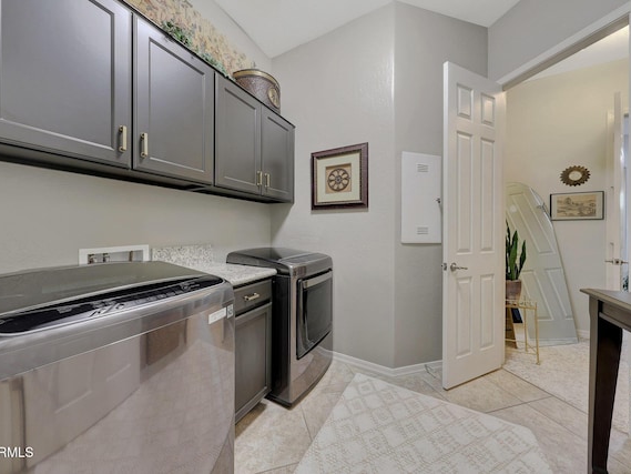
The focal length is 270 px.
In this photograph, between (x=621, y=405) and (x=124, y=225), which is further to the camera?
(x=621, y=405)

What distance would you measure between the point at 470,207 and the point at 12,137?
2.57m

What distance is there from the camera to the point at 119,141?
1.17 m

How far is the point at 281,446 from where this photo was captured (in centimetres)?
144

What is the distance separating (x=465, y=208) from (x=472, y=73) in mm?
1063

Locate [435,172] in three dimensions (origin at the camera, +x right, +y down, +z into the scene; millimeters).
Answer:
(1006, -544, 2277)

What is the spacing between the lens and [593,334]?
127cm

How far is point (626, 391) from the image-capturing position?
78.9 inches

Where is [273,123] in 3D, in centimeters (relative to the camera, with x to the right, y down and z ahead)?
(-37, -97, 227)

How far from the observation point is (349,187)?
2355 mm

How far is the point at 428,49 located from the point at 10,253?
9.89 feet

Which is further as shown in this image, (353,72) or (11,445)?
(353,72)

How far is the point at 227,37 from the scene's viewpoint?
224 cm

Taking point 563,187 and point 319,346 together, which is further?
point 563,187

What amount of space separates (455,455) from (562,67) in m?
3.88

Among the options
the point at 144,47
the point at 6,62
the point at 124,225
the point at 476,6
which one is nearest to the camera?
the point at 6,62

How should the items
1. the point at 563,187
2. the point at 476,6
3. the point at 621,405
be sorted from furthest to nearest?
the point at 563,187 > the point at 476,6 > the point at 621,405

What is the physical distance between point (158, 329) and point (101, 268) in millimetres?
591

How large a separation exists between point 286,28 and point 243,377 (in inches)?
111

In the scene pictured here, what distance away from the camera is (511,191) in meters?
3.22

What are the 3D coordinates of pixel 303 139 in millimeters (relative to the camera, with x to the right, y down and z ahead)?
(-125, -950, 2583)

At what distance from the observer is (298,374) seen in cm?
180

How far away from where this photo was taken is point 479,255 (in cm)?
217
